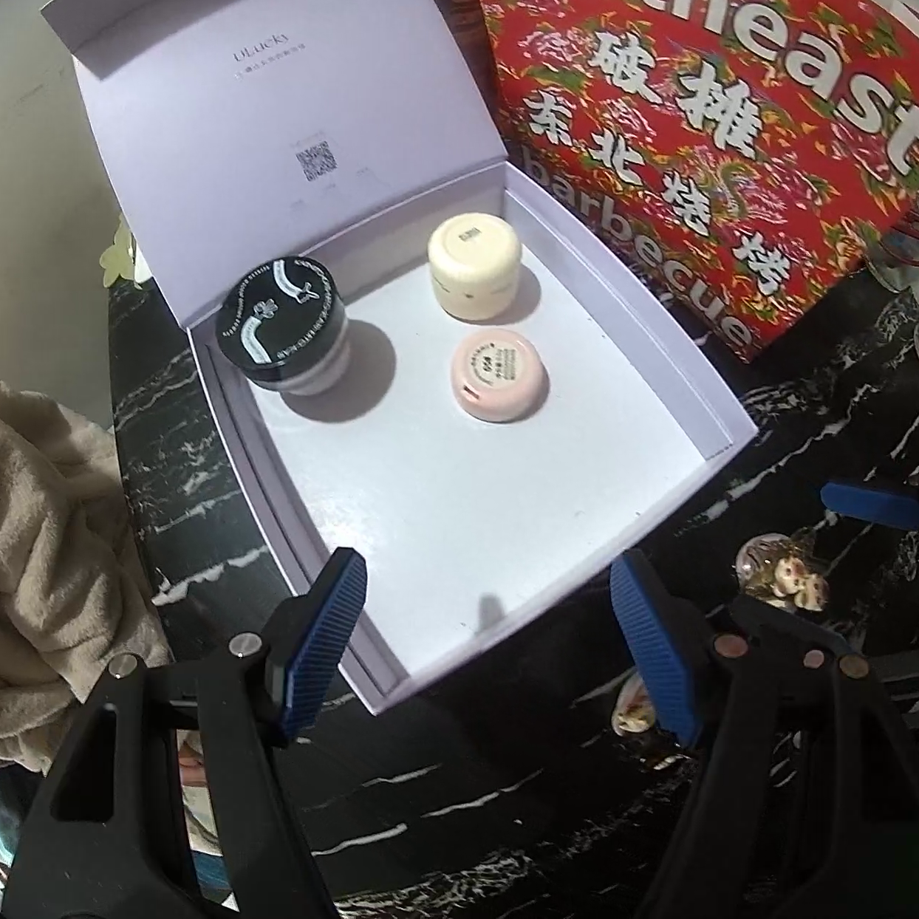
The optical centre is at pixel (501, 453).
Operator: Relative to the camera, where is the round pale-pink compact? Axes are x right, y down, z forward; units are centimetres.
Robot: [0.4, -3.1, 23.9]
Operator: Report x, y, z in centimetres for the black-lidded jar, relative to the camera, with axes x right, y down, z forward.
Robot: [-10.0, -5.2, 19.7]
